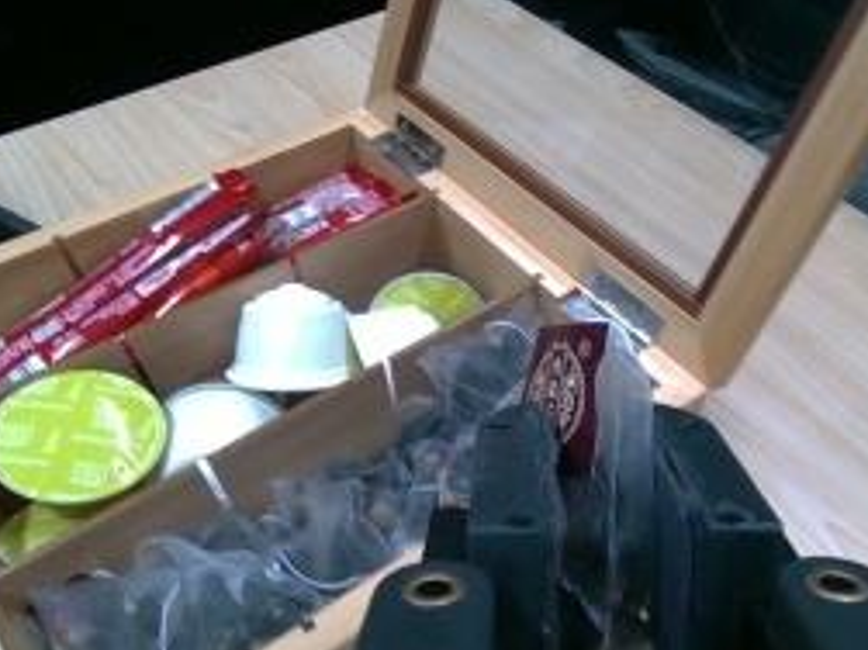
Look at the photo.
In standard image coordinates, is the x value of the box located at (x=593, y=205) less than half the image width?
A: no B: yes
A
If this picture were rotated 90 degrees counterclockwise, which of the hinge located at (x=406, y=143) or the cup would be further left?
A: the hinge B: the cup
A
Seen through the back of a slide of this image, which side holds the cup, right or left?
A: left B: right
B
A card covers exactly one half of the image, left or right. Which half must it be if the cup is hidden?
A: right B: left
B
